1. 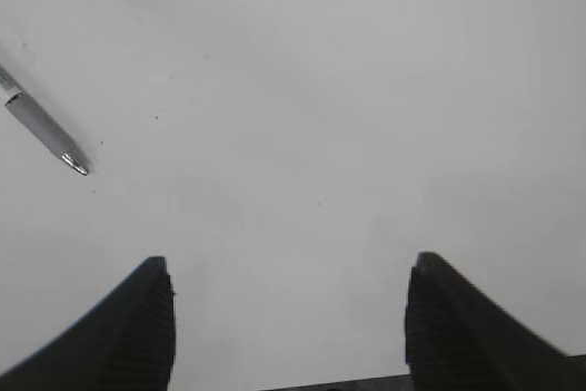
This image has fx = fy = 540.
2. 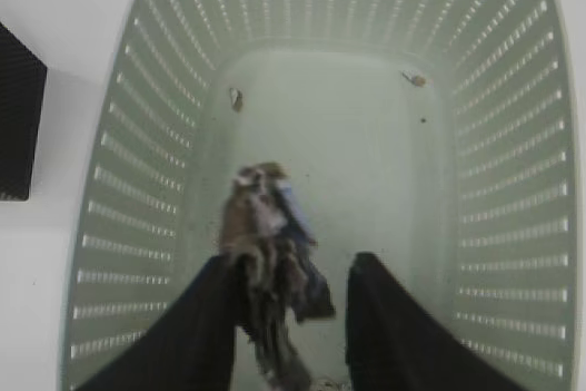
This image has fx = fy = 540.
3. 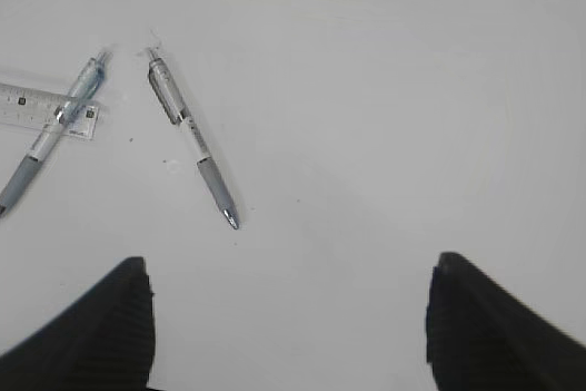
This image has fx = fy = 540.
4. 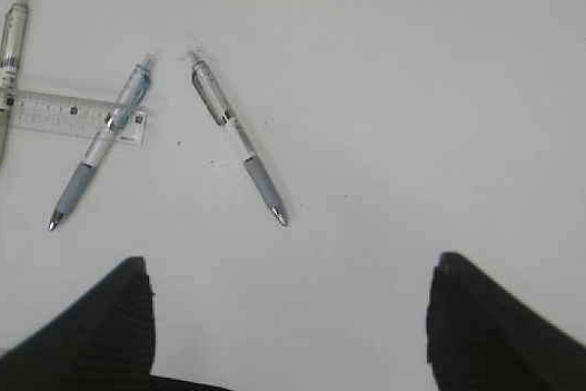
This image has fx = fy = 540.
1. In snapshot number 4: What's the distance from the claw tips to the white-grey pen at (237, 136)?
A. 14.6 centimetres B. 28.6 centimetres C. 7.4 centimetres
B
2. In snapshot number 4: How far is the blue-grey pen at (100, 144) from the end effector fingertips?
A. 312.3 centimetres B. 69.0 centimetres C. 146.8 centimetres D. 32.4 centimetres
D
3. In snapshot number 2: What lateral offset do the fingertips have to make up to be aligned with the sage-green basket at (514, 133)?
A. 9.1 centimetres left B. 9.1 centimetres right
B
